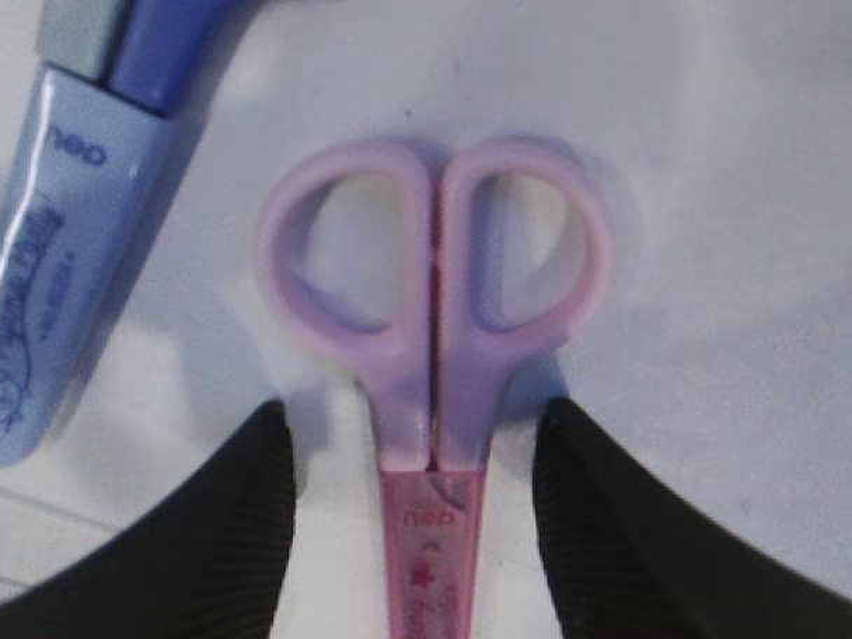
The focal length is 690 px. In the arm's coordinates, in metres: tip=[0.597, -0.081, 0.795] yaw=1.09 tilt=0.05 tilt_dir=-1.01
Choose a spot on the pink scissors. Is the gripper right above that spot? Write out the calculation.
Pink scissors: pixel (436, 317)
Spot straight below the gripper: (411, 421)
Error right in the picture ≈ 0.005 m
Error up in the picture ≈ 0.022 m
Picture right, in the arm's axes = (cos(yaw), sin(yaw)) = (cos(1.09), sin(1.09)) = (0.462, 0.887)
Picture up, in the arm's axes = (-sin(yaw), cos(yaw)) = (-0.887, 0.462)
Move = error right × picture right + error up × picture up = 0.005 × (0.462, 0.887) + 0.022 × (-0.887, 0.462) = (-0.017, 0.015) m
New position = tip + move = (0.597, -0.081) + (-0.017, 0.015) = (0.580, -0.066) m
Distance to move = √((-0.017)² + 0.015²) = 0.023 m
Lined up (within 0.02 m)? 0.023 ≥ 0.02, so no
